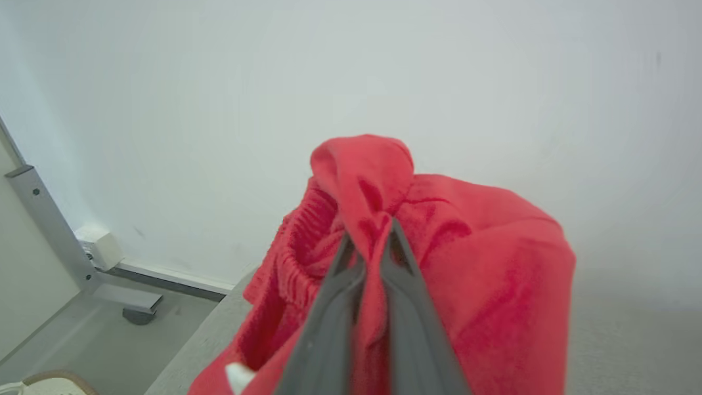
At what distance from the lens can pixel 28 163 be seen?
2.239 ft

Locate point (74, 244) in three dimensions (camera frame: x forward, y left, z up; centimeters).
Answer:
(72.6, 63.4, -10.7)

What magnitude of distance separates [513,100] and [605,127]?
0.110 m

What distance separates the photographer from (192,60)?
504 mm

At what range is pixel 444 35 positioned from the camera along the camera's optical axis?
0.378m

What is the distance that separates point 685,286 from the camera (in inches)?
15.47

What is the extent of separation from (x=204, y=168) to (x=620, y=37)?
0.624 metres

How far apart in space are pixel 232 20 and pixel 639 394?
2.063ft

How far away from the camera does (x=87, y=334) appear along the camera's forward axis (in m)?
0.717

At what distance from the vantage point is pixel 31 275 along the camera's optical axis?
25.97 inches

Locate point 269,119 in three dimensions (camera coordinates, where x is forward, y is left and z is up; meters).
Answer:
(0.502, 0.125, 0.121)

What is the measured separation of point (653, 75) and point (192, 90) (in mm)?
619

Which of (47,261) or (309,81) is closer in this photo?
(309,81)

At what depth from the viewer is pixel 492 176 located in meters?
0.423

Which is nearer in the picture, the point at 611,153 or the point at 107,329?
the point at 611,153

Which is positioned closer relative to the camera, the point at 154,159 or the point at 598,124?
the point at 598,124

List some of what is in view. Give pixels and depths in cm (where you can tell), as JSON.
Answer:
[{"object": "metal frame leg", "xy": [51, 231], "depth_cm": 68.3}, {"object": "garment", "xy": [505, 296]}]

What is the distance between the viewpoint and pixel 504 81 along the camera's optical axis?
37.5 centimetres
